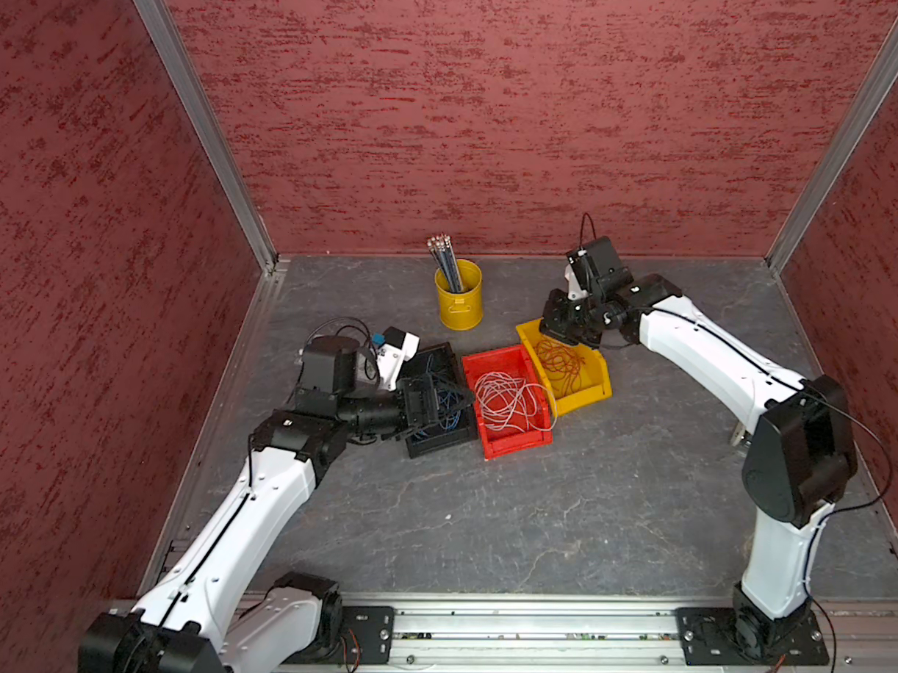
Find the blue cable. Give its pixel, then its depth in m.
(446, 400), 0.949 m
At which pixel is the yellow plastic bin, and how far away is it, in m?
(576, 375), 1.037 m
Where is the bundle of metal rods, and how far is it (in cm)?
(442, 245), 100.7 cm
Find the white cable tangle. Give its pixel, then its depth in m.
(530, 488), 0.898 m
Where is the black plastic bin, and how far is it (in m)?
(454, 408), 0.697 m
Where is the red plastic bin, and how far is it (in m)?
(514, 411), 0.972 m
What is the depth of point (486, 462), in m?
0.924
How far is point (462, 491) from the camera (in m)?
0.893
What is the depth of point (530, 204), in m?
1.149
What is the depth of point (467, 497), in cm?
88.8
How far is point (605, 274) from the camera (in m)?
0.702
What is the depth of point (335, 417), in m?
0.617
